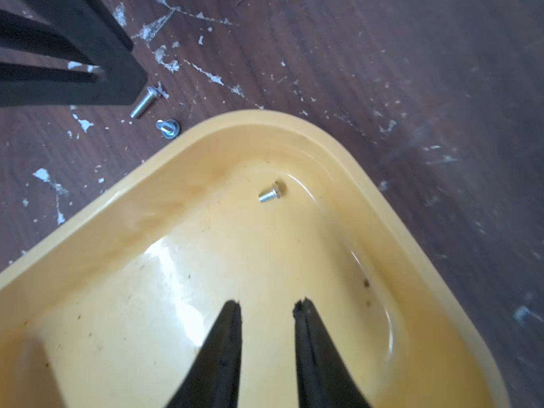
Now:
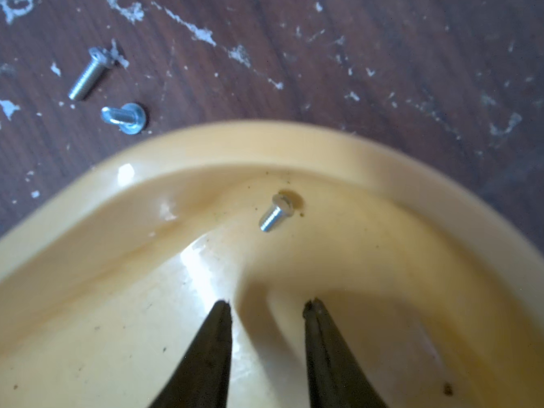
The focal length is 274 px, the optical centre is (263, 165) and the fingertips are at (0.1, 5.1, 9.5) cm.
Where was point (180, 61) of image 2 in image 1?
[201, 94]
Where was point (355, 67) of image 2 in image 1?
[305, 97]
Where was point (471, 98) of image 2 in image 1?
[368, 112]
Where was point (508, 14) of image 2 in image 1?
[384, 68]
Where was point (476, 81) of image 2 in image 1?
[370, 103]
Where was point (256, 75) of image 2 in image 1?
[248, 102]
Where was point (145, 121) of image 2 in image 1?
[179, 130]
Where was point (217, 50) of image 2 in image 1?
[224, 87]
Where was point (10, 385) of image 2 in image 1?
[75, 316]
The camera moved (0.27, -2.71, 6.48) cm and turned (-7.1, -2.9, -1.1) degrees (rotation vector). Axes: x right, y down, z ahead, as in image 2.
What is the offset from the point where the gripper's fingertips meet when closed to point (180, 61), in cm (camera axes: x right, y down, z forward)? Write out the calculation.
Same point in image 1: (201, 94)
Lens distortion: small
With the camera's turn undone = (201, 94) rotated by (7.1, 2.9, 1.1) degrees = (215, 56)
Parallax in x = 215 − 180 = 35 px
Pixels from centre = 215 − 263 = -48 px
Depth = (focal length × move right − pixels from centre × move ahead) / parallax = (274 × 0.27 − (-48) × 6.48) / 35 = (73.98 − (-311.04)) / 35 = 385.02 / 35 = 11.0 cm
Right of the camera ≈ -3.3 cm
Down from the camera ≈ -3.9 cm
From the fingertips = (right, down, depth) − fingertips = (-3.3, -3.9, 11.0) − (0.1, 5.1, 9.5) = (-3.4, -9.0, 1.5) cm
Would closing now pinch that exact spot? no
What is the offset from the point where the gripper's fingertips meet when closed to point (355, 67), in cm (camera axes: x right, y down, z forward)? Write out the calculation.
Same point in image 1: (305, 97)
Lens distortion: small
With the camera's turn undone = (305, 97) rotated by (7.1, 2.9, 1.1) degrees = (323, 60)
Parallax in x = 323 − 355 = -32 px
Pixels from centre = 323 − 263 = 60 px
Depth = (focal length × move right − pixels from centre × move ahead) / parallax = (274 × 0.27 − 60 × 6.48) / (-32) = (73.98 − 388.8) / (-32) = -314.82 / (-32) = 9.8 cm
Right of the camera ≈ 3.3 cm
Down from the camera ≈ -3.3 cm
From the fingertips = (right, down, depth) − fingertips = (3.3, -3.3, 9.8) − (0.1, 5.1, 9.5) = (3.2, -8.4, 0.3) cm
Would closing now pinch that exact spot? no
